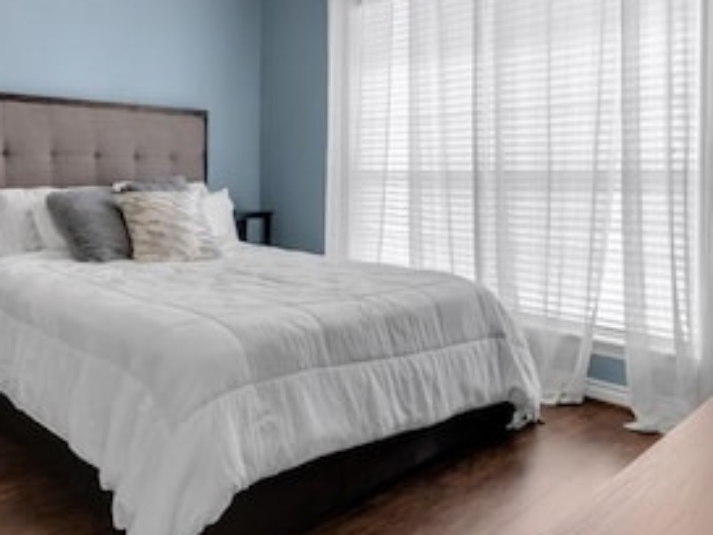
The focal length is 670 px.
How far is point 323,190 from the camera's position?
4.15 m

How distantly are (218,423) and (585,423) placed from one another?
180 cm

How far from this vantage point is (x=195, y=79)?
401 centimetres

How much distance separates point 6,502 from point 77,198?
139 cm

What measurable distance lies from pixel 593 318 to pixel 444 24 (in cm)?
152

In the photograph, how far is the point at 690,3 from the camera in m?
2.75

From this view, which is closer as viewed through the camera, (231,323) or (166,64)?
(231,323)

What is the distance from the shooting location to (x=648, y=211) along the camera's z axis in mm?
2937

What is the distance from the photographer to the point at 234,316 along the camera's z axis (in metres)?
1.86

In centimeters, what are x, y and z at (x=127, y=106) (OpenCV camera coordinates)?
(-129, -90, 352)

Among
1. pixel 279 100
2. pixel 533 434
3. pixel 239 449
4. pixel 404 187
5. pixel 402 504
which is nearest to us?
pixel 239 449

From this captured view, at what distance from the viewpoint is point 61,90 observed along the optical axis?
10.8 ft

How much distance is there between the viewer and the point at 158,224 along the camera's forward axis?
2.87 metres

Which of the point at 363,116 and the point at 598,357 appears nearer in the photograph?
the point at 598,357

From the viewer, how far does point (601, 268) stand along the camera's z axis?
10.0 feet

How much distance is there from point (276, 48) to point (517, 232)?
203 centimetres

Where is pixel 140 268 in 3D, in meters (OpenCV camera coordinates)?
(-0.89, 0.00, 2.64)

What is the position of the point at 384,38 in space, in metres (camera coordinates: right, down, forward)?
(0.12, -1.26, 3.66)

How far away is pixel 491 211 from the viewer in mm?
3333

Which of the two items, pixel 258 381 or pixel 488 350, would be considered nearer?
pixel 258 381

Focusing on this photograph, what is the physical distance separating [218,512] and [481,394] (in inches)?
45.4

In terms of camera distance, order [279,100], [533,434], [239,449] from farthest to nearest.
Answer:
[279,100]
[533,434]
[239,449]

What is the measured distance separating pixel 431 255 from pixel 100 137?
72.8 inches
